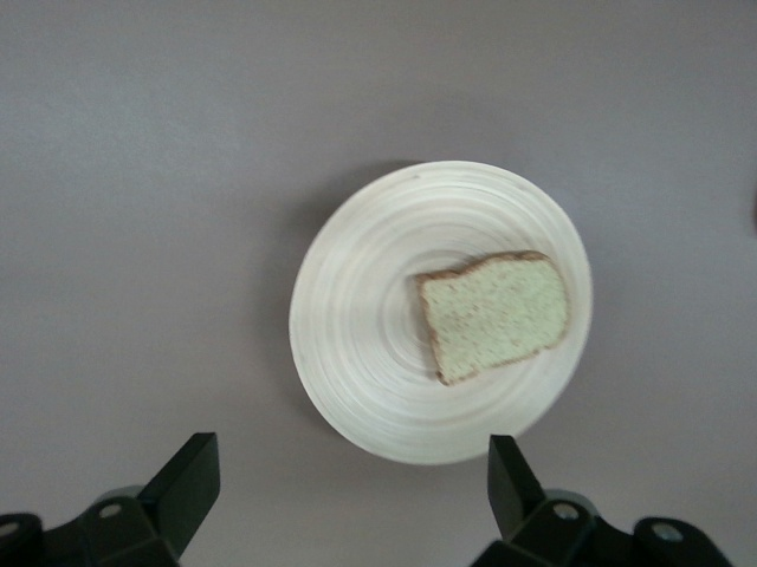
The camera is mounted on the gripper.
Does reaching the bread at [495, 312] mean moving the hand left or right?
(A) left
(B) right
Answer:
(B) right
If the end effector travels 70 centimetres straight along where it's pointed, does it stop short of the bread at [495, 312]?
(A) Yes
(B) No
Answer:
(B) No
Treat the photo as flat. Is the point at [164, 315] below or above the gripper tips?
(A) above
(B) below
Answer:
(A) above
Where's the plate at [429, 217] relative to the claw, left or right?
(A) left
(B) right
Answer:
(B) right
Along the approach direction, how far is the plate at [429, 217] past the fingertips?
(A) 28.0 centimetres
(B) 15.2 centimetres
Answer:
(A) 28.0 centimetres
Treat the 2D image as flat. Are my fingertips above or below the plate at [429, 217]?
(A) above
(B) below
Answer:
(B) below
